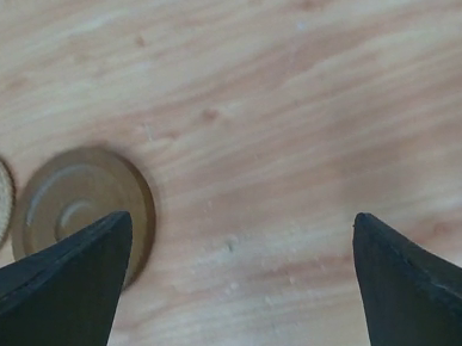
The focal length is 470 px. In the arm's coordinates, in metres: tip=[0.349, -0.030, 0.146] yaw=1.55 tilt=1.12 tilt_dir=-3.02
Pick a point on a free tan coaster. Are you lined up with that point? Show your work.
Free tan coaster: pixel (87, 184)
Spot straight below the gripper: (314, 247)
Error right in the picture ≈ -0.156 m
Error up in the picture ≈ 0.045 m
Picture right, in the arm's axes = (cos(yaw), sin(yaw)) = (cos(1.55), sin(1.55)) = (0.021, 1.000)
Picture up, in the arm's axes = (-sin(yaw), cos(yaw)) = (-1.000, 0.021)
Move = error right * picture right + error up * picture up = -0.156 * (0.021, 1.000) + 0.045 * (-1.000, 0.021) = (-0.048, -0.155) m
Target = tip + move = (0.349, -0.030) + (-0.048, -0.155) = (0.301, -0.185) m
Distance to move = sqrt((-0.048)^2 + (-0.155)^2) = 0.162 m
Lined up (within 0.02 m)? 0.162 >= 0.02, so no
